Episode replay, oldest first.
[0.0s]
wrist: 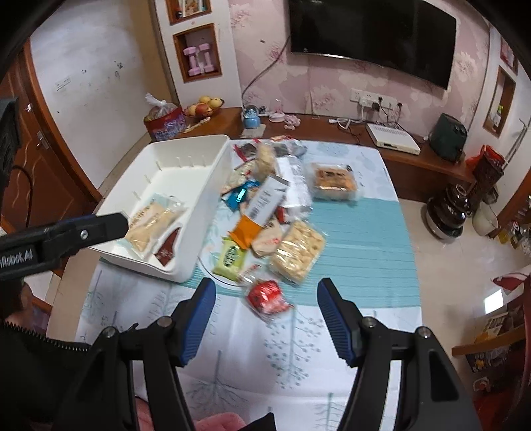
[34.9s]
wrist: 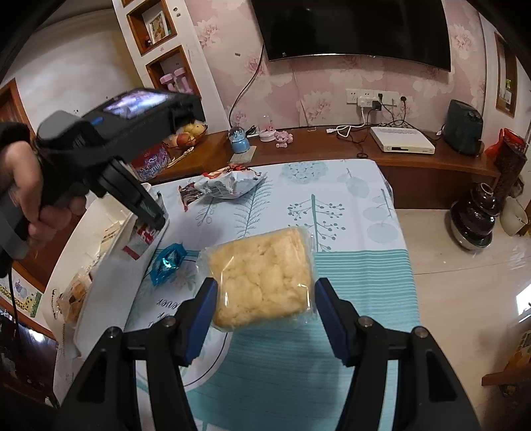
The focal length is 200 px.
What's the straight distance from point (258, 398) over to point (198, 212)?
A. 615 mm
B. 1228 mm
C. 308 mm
C

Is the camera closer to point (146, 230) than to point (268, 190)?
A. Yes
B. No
A

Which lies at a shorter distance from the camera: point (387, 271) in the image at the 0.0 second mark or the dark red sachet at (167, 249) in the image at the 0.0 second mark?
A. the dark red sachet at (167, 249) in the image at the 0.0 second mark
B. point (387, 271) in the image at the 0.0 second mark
B

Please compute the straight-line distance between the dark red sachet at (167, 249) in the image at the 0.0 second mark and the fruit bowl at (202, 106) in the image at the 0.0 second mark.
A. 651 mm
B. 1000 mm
B

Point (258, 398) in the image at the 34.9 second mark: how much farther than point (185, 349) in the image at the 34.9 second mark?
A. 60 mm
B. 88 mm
B

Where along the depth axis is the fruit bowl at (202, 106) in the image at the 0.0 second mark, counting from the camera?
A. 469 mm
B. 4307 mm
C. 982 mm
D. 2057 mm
C

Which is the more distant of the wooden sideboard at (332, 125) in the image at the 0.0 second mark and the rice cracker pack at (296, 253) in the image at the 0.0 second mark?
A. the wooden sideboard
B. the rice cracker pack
A

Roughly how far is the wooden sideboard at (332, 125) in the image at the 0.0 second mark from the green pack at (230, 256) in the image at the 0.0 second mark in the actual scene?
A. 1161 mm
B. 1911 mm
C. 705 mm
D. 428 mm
A

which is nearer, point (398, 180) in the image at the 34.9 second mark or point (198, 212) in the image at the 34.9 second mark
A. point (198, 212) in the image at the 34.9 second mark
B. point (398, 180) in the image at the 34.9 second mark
A

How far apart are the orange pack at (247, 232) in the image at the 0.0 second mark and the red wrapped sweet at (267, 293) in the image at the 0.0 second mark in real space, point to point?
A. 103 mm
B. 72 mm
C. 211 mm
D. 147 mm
A

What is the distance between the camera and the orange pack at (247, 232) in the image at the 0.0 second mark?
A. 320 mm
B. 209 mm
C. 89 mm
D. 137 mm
A

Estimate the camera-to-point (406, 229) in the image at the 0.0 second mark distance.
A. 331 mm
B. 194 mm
A

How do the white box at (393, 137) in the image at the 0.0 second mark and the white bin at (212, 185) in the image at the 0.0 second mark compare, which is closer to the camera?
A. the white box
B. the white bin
B

